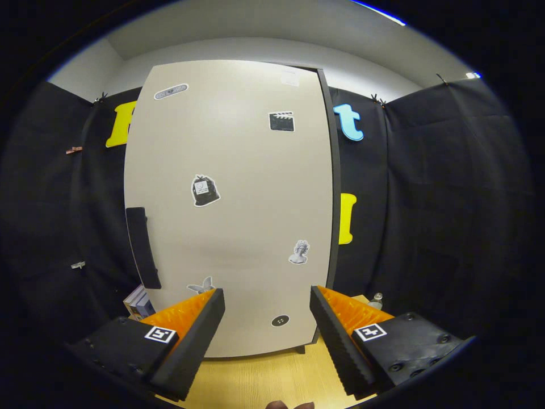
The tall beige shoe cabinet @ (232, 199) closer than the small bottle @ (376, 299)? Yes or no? yes
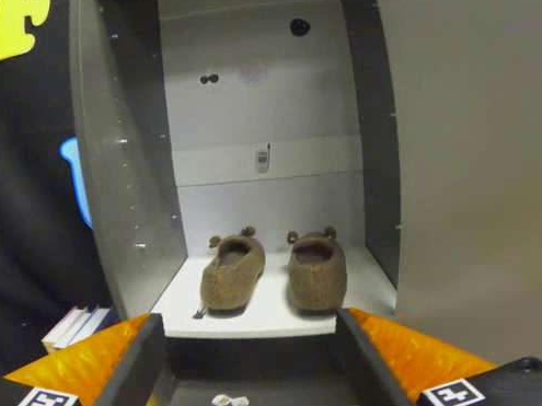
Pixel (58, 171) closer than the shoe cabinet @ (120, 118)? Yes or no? no
